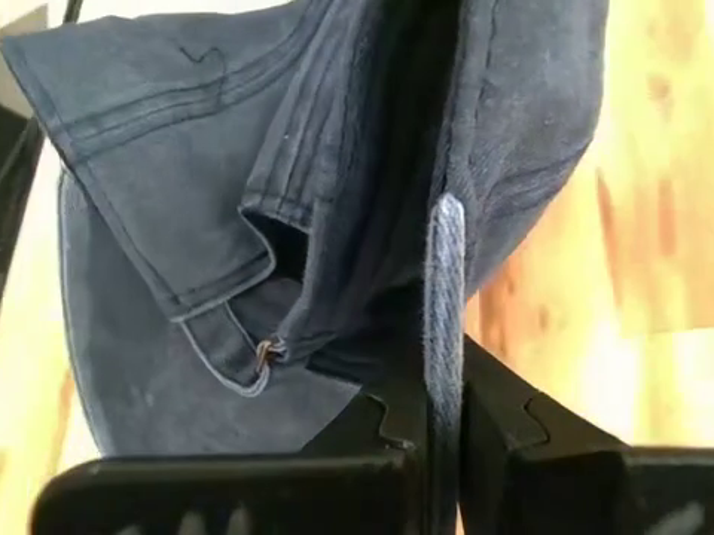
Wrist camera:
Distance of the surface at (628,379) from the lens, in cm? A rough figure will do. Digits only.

15

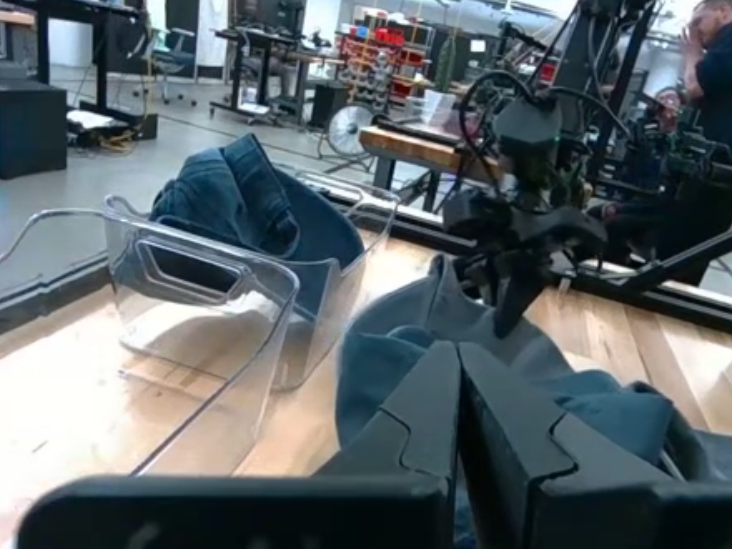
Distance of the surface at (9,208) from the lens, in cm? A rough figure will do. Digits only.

260

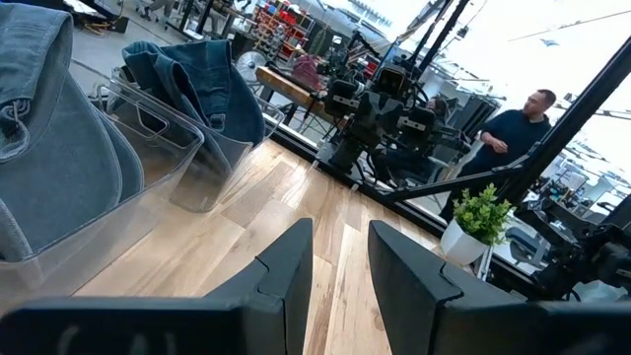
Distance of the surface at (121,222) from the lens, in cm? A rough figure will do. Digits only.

25

